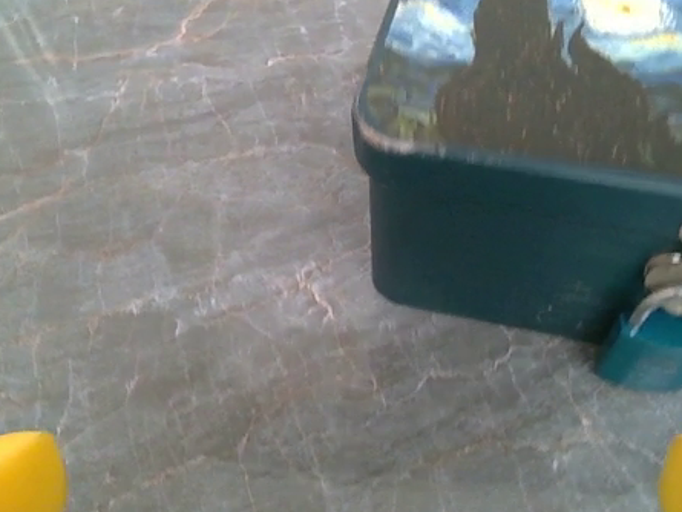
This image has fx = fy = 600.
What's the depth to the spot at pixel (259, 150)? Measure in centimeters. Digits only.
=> 23.7
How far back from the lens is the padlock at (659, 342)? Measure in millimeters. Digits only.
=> 153
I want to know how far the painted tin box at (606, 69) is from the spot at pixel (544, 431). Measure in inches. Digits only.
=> 3.8
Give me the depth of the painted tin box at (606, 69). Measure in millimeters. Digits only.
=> 140
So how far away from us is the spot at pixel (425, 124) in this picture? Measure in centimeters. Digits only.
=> 13.4
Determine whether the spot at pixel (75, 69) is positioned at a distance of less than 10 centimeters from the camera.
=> no
